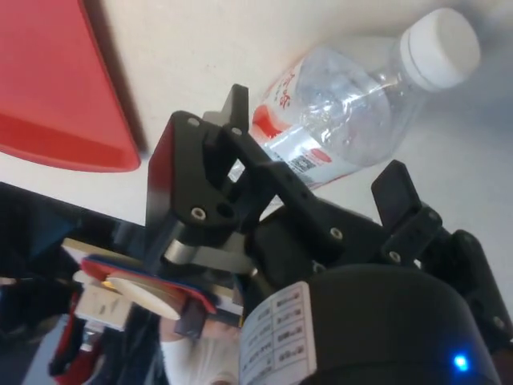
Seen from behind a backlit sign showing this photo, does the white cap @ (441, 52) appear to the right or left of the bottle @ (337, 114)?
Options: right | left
left
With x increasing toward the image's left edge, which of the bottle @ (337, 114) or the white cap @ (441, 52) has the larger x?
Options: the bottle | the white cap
the bottle
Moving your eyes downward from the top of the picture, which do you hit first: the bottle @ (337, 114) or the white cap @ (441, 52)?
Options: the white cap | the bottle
the white cap
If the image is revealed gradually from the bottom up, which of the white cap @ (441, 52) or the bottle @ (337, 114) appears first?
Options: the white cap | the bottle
the bottle
